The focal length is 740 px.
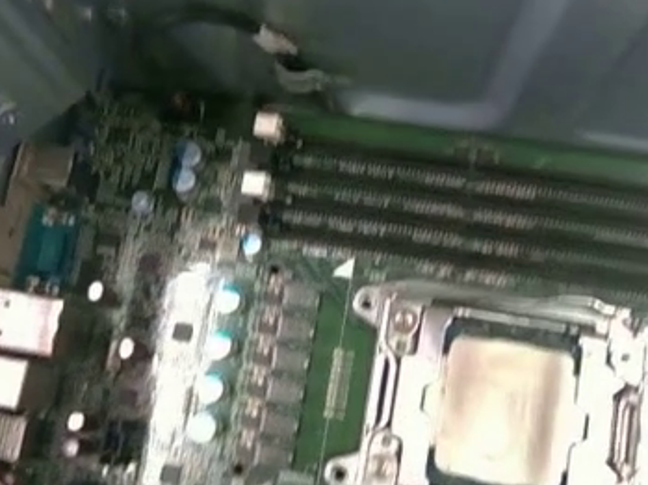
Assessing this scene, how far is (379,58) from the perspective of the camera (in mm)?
226

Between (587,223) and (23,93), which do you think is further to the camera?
(587,223)

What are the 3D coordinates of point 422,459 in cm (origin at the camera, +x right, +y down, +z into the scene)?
(3.1, 6.8, 22.8)

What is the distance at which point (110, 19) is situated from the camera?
0.707ft

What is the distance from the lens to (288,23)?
0.215 metres

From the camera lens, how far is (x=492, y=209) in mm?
250

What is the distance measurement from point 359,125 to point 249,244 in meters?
0.058

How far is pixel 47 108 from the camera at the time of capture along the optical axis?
0.206 metres

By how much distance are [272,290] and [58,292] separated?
7.4 cm

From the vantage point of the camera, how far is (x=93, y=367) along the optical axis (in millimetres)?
245

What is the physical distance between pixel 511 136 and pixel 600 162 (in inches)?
1.21

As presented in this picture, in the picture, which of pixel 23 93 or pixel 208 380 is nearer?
pixel 23 93

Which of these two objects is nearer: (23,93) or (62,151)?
(23,93)

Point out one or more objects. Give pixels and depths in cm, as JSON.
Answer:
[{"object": "green motherboard", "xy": [169, 300], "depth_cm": 24.9}, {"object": "dark metal-framed socket", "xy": [392, 374], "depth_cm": 23.7}, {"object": "cpu", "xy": [505, 409], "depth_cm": 22.9}]

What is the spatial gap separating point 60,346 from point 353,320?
0.094 meters

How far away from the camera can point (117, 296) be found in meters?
0.250

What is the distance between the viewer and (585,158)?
9.97 inches

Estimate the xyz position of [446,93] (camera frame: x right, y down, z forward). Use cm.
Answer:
(3.9, -4.8, 24.2)
